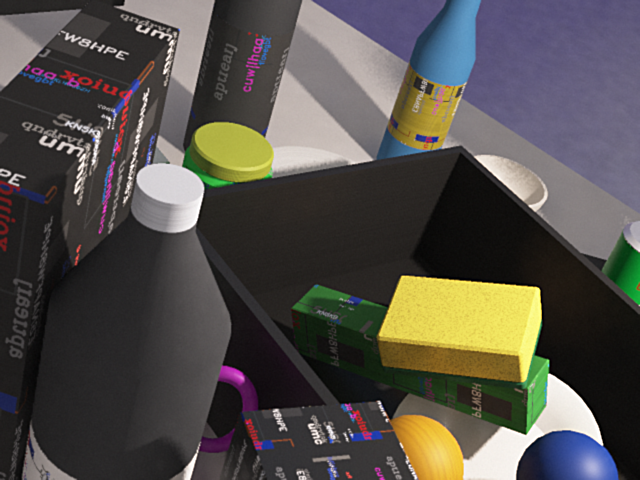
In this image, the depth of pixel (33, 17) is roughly 122.0 cm.
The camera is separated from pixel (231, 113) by 103.9 cm.
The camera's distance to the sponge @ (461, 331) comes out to 76.8 cm.
